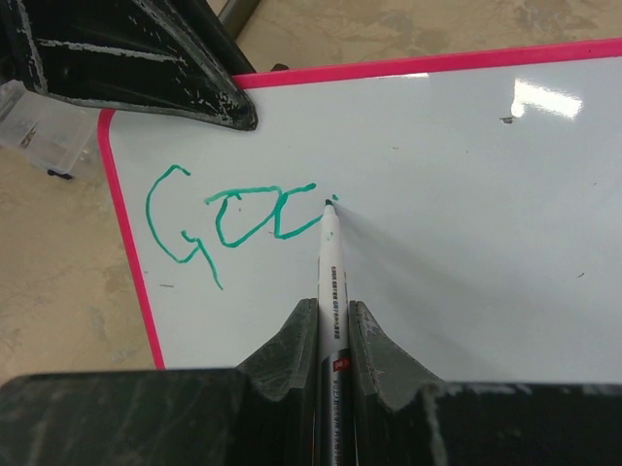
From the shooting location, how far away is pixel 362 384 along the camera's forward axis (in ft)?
0.253

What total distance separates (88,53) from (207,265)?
0.104 metres

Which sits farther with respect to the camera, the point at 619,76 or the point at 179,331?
the point at 179,331

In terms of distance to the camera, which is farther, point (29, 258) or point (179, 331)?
point (29, 258)

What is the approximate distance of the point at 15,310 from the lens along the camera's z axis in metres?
0.415

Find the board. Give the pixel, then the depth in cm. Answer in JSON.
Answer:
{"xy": [525, 244], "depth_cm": 16.4}

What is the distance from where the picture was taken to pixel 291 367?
8.5cm

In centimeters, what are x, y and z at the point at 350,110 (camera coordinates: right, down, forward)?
(1.6, -5.0, 17.1)

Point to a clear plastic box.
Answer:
[10,116]

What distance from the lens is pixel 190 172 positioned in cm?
20.4

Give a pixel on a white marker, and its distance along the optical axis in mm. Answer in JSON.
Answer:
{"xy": [328, 252], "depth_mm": 149}

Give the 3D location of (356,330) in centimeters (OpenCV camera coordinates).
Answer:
(1.2, 2.6, 11.2)

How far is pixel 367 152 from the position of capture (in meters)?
0.174

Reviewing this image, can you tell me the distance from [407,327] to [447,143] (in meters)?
0.085

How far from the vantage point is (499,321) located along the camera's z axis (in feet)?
0.581

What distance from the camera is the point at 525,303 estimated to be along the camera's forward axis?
171mm

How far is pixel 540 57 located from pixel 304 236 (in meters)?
0.117

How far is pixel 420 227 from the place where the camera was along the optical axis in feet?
0.577

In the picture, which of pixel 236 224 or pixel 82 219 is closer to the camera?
pixel 236 224

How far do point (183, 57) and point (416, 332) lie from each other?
15.3cm
